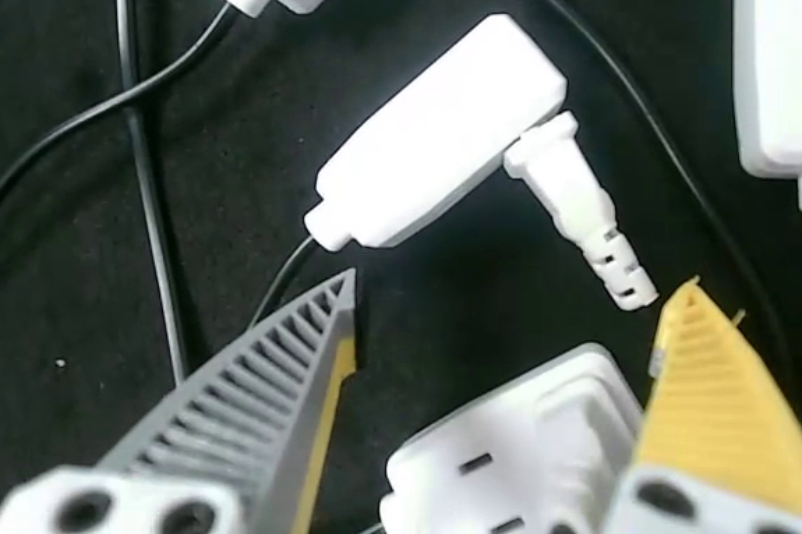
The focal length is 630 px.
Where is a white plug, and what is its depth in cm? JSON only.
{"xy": [583, 214], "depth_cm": 11.8}
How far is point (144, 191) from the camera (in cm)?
16.1
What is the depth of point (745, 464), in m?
0.074
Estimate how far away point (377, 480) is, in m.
0.137
